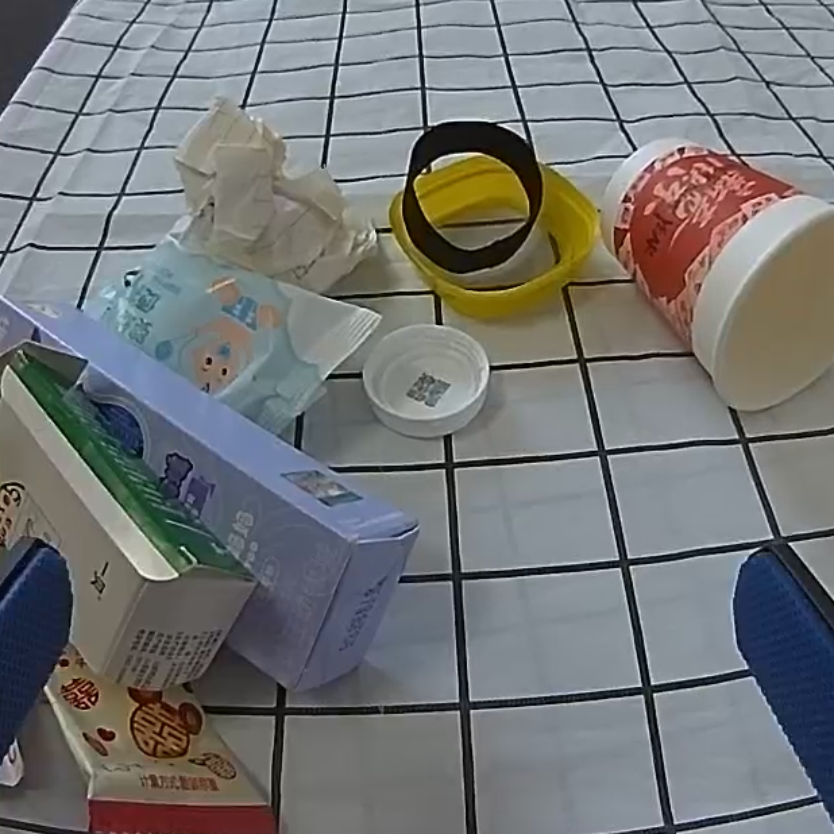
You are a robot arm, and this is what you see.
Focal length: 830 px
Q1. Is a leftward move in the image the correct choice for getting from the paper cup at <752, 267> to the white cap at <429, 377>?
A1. Yes.

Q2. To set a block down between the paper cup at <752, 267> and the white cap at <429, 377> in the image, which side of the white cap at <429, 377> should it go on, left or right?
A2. Right.

